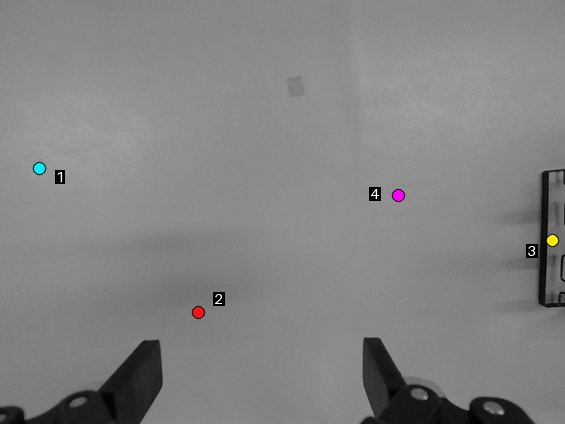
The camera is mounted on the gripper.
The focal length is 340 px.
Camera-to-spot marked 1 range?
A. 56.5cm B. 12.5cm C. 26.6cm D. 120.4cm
A
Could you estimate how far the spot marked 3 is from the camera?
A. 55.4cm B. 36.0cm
A
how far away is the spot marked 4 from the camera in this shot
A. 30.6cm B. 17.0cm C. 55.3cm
C
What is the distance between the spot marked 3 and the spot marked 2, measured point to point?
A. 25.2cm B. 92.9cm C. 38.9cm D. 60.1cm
D
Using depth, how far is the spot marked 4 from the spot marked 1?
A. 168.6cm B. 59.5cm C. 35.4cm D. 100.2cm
B
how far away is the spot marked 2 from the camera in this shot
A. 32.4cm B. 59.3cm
B
